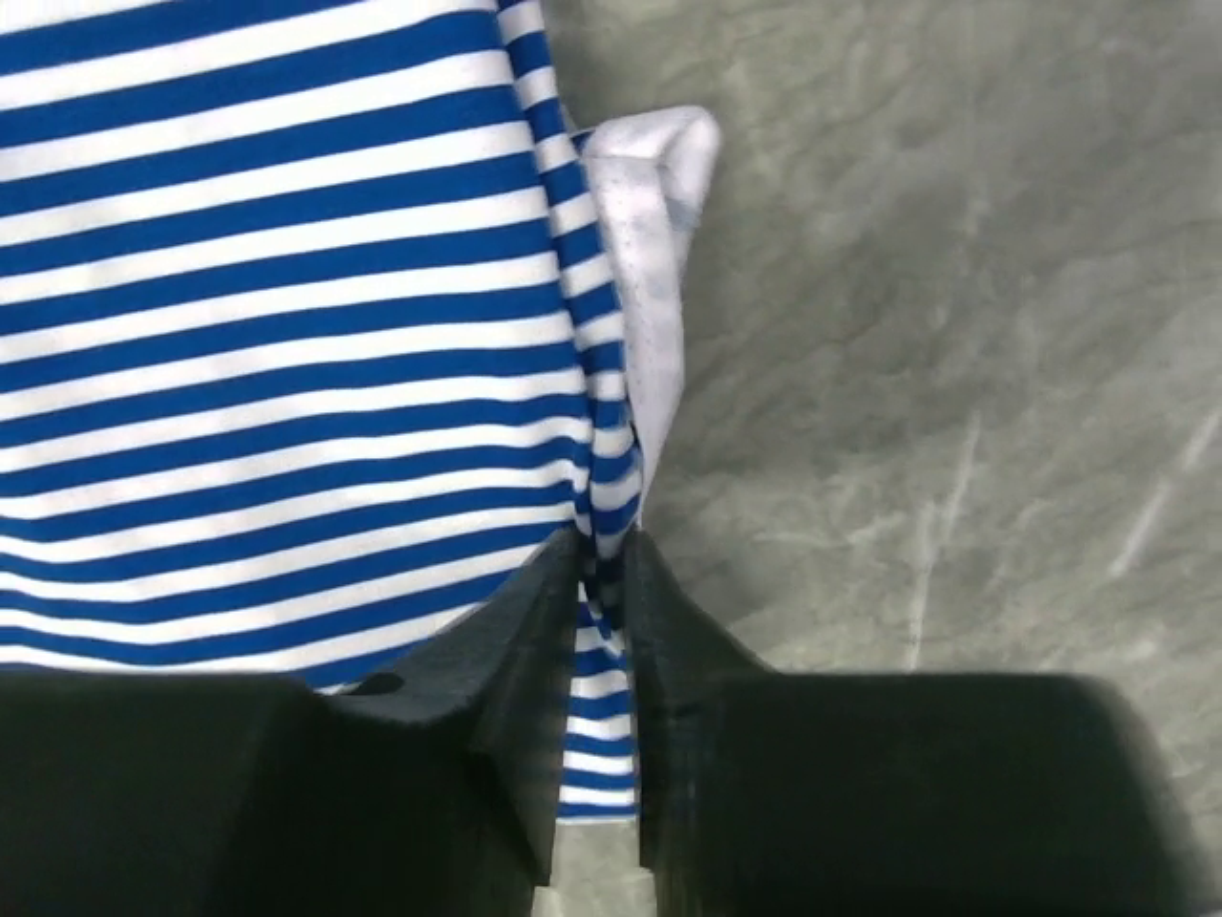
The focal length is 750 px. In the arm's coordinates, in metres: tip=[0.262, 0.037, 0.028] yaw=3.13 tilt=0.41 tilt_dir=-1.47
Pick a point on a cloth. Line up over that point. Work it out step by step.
Cloth: at (312, 323)
Spot straight below the gripper: (600, 548)
Gap right in the picture ≈ -0.049 m
Gap up in the picture ≈ 0.046 m
Picture right, in the arm's axes = (cos(yaw), sin(yaw)) = (cos(3.13), sin(3.13)) = (-1.000, 0.012)
Picture up, in the arm's axes = (-sin(yaw), cos(yaw)) = (-0.012, -1.000)
Move = gap right × picture right + gap up × picture up = -0.049 × (-1.000, 0.012) + 0.046 × (-0.012, -1.000) = (0.048, -0.047) m
Goal = tip + move = (0.262, 0.037) + (0.048, -0.047) = (0.310, -0.010) m
Distance to move = √(0.048² + (-0.047)²) = 0.067 m
Lined up before the move (within 0.02 m)? 0.067 ≥ 0.02, so no
